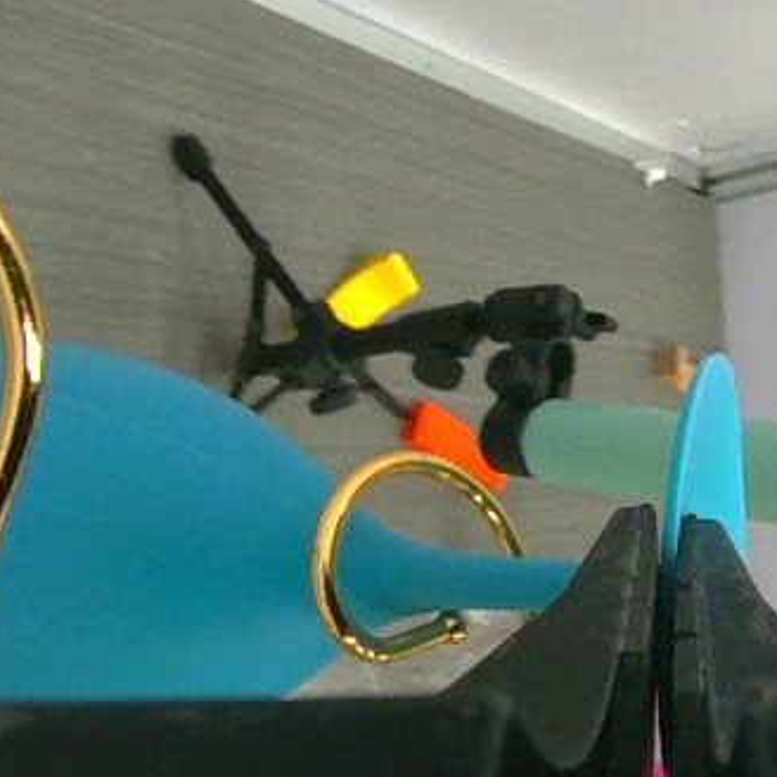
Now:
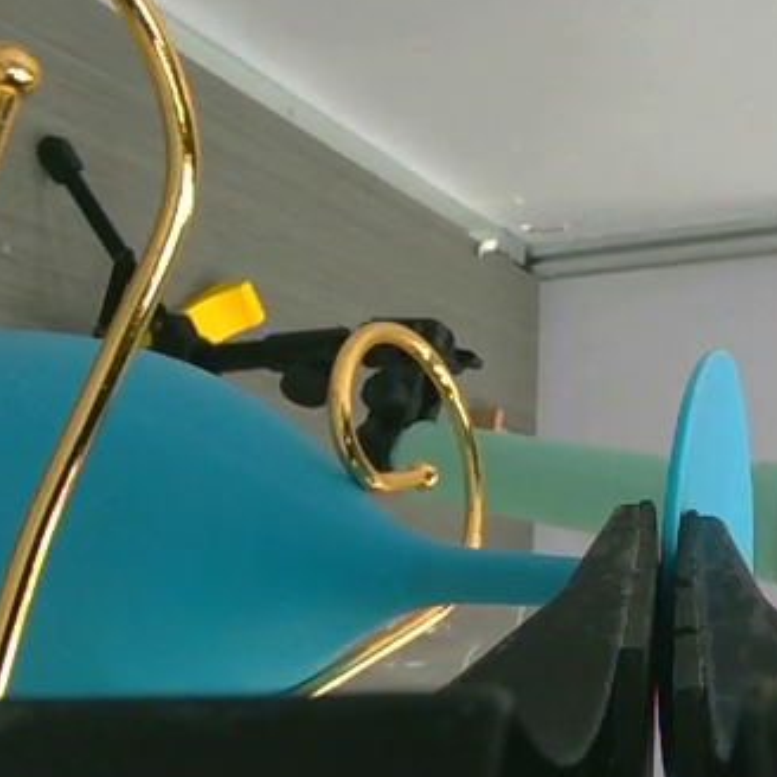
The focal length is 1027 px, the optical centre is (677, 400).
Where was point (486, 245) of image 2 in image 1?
[654, 174]
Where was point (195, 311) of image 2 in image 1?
[339, 295]
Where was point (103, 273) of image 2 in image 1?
[247, 266]
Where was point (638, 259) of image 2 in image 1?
out of view
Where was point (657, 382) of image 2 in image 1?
out of view
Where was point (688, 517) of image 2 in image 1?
on the gripper
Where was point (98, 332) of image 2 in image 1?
[250, 326]
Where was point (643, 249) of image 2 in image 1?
out of view
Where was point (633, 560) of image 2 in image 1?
on the gripper
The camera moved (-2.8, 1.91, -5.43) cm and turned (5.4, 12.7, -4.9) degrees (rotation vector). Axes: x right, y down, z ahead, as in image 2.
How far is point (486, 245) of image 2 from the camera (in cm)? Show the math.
Match in image 1: (654, 174)
Lens distortion: small
With the camera's turn undone = (654, 174) rotated by (-5.4, -12.7, 4.9) degrees = (439, 258)
Parallax in x = 439 - 486 = -47 px
Pixels from centre = 439 - 677 = -238 px
Depth = (focal length · move right - pixels from centre · move ahead) / parallax = (1027 · (-2.8) - (-238) · (-5.43)) / (-47) = (-2875.6 - 1292.34) / (-47) = -4167.94 / (-47) = 88.7 cm
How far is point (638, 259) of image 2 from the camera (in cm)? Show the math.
Match in image 1: out of view, so can't triangulate
Depth by eye ≈ 99.0 cm
